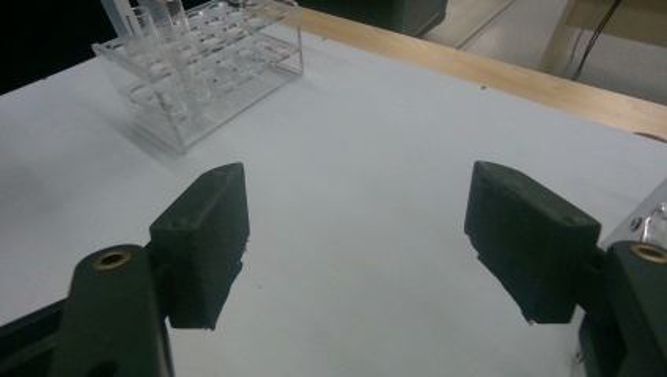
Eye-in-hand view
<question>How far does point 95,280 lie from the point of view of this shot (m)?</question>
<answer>0.061 meters.</answer>
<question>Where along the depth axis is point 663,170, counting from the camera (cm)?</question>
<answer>25.7 centimeters.</answer>
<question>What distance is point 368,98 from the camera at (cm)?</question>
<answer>33.2 centimeters.</answer>
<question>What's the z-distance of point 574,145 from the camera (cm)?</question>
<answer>27.8 centimeters.</answer>
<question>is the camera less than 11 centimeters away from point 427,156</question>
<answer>No.</answer>
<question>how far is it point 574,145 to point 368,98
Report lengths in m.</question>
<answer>0.180 meters.</answer>
